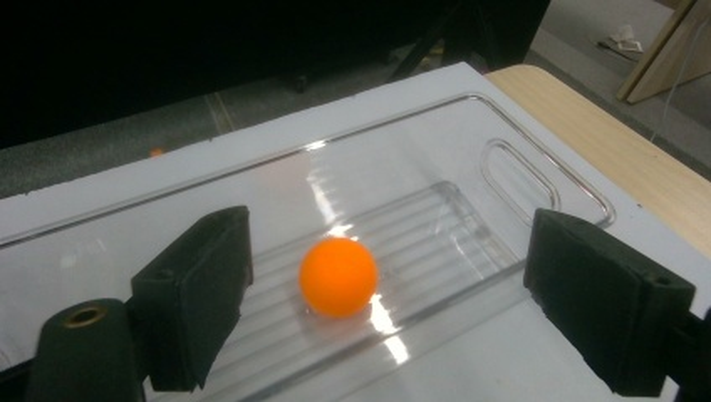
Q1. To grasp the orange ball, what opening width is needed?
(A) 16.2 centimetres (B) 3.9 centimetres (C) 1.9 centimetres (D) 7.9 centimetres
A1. B

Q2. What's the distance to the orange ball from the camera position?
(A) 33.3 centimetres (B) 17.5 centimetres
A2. B

